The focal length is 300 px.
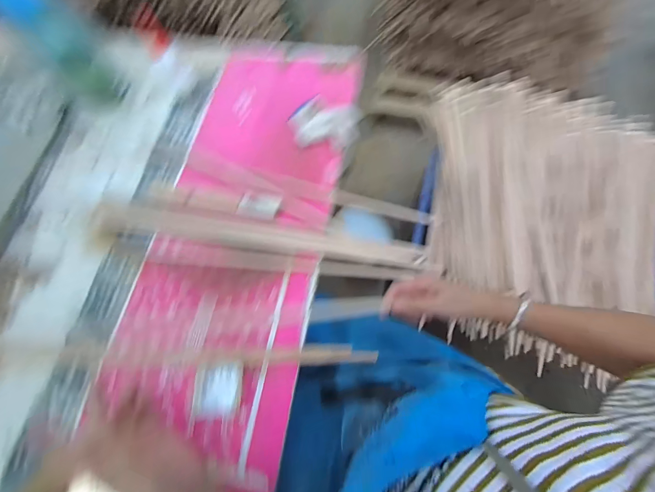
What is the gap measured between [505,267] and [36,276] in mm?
1037

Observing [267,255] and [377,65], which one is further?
[377,65]

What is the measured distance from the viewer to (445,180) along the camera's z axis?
0.85 m

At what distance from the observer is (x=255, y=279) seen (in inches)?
22.13

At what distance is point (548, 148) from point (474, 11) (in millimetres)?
740

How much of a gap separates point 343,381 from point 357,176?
0.91 meters

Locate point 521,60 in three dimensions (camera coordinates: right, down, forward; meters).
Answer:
(0.830, -0.794, 1.271)

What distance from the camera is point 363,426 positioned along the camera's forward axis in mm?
438

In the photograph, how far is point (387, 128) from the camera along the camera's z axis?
136.7 cm

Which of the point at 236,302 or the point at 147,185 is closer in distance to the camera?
the point at 236,302

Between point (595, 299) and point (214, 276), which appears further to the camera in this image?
point (595, 299)

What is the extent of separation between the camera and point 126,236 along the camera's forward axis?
616mm

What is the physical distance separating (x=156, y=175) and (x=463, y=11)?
130.4 cm

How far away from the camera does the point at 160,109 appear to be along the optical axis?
699mm

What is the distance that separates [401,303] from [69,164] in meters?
0.80

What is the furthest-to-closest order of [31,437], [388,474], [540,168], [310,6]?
1. [310,6]
2. [540,168]
3. [31,437]
4. [388,474]

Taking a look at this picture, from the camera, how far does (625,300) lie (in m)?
0.72

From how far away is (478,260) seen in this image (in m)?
0.73

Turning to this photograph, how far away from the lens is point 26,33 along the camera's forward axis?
655 millimetres

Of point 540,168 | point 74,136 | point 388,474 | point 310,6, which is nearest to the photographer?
point 388,474

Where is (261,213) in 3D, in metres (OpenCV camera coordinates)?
(-0.136, -0.068, 0.614)

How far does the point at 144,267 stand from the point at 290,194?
1.074 ft

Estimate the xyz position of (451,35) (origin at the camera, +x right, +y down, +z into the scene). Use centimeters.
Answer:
(52.6, -89.4, 126.1)
